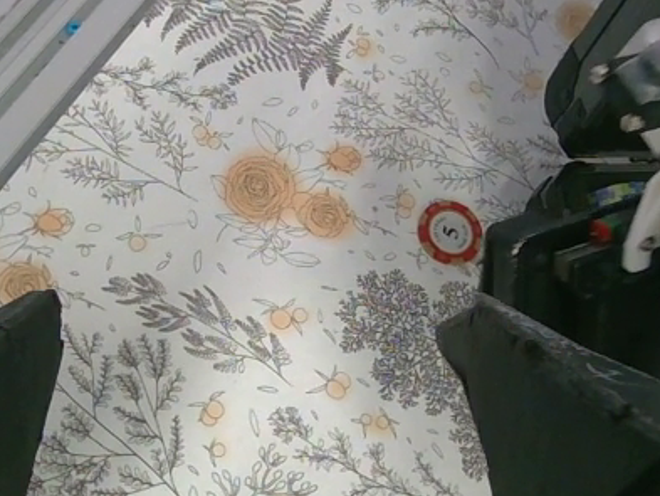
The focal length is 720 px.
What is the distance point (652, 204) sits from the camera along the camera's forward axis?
0.23 meters

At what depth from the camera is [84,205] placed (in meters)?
0.39

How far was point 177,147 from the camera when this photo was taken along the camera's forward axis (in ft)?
1.36

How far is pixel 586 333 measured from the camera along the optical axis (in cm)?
24.4

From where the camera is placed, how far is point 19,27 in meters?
0.45

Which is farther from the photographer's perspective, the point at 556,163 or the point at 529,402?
the point at 556,163

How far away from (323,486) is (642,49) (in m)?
0.26

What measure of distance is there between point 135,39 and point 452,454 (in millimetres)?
303

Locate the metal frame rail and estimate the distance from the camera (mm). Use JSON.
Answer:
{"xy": [57, 41], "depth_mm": 438}

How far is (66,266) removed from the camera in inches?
14.94

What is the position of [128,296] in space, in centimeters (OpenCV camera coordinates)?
(-10.9, 2.6, 38.3)

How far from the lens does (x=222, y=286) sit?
15.61 inches

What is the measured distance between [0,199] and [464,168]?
274 millimetres

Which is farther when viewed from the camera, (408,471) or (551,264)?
(408,471)

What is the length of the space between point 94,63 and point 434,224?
0.23 meters

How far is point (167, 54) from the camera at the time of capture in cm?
43.1

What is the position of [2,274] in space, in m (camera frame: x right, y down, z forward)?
(-0.174, 0.014, 0.370)

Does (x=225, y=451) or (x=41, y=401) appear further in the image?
(x=225, y=451)
